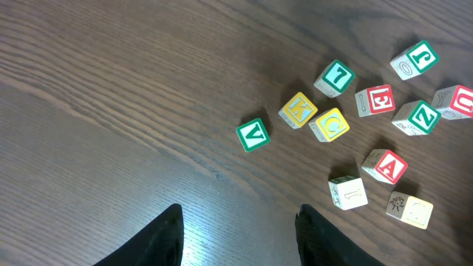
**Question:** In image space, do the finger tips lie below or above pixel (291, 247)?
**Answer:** The finger tips appear above pixel (291, 247) in the photo.

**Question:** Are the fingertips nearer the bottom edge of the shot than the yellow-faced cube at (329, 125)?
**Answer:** Yes.

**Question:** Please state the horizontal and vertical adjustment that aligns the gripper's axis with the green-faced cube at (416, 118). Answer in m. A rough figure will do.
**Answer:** In the tool frame, pointing the fingers straight at the green-faced cube at (416, 118) calls for a shift of 0.20m to the right and 0.03m down.

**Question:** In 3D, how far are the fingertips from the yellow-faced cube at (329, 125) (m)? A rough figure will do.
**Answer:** It measures 0.21m.

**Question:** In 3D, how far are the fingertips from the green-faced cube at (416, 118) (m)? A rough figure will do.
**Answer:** It measures 0.28m.

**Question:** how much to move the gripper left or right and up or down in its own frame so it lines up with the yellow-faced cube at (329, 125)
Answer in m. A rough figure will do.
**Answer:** The gripper should go 0.10m to the right and 0.04m down.

